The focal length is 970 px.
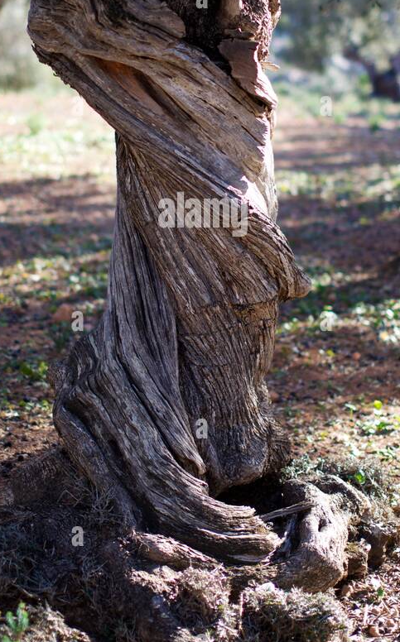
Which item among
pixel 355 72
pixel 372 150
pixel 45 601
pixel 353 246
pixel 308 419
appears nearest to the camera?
pixel 45 601

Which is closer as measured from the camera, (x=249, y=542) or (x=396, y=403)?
(x=249, y=542)

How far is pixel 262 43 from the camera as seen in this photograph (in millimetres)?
5114

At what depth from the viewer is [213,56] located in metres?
4.94

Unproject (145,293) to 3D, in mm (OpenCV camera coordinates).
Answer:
(-296, -152, 5261)

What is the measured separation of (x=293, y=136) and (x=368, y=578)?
18744mm

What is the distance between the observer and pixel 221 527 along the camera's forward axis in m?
4.87

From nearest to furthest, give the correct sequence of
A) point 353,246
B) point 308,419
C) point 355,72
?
point 308,419
point 353,246
point 355,72

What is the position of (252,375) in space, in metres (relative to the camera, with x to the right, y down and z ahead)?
(0.28, 0.29, 5.32)

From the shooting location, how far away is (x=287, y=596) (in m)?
4.65

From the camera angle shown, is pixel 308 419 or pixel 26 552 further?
pixel 308 419

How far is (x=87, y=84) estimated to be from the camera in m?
4.85

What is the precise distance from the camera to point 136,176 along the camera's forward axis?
200 inches

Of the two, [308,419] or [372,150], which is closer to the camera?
[308,419]

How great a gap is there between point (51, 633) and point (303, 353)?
481cm

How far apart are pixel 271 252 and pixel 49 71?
28.6 meters

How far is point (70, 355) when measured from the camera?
214 inches

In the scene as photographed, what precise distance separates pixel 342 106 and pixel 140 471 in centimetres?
2872

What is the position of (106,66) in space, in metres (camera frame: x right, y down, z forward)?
(-0.48, -1.29, 4.84)

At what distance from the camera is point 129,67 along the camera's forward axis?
4.84 m

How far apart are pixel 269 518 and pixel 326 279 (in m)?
6.21

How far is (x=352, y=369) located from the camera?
8.46 metres

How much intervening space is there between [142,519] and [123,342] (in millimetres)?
933
